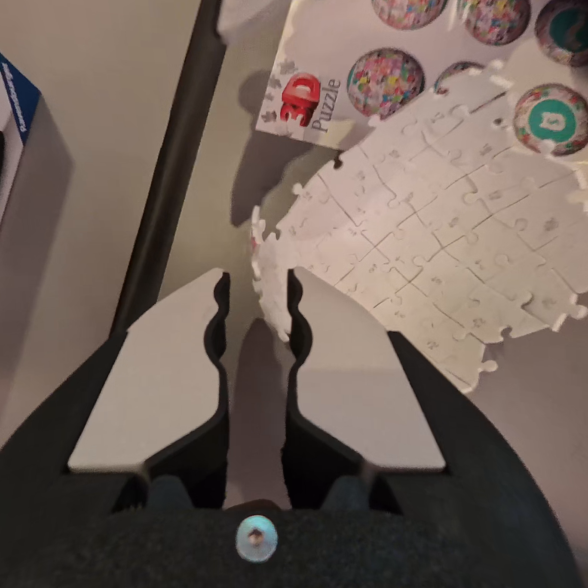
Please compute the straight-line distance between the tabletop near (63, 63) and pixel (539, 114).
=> 29.6 centimeters.
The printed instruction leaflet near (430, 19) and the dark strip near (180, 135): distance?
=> 16.9 centimeters.
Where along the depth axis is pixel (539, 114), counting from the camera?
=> 22.2 centimeters.
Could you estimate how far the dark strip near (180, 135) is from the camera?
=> 21.2 centimeters.
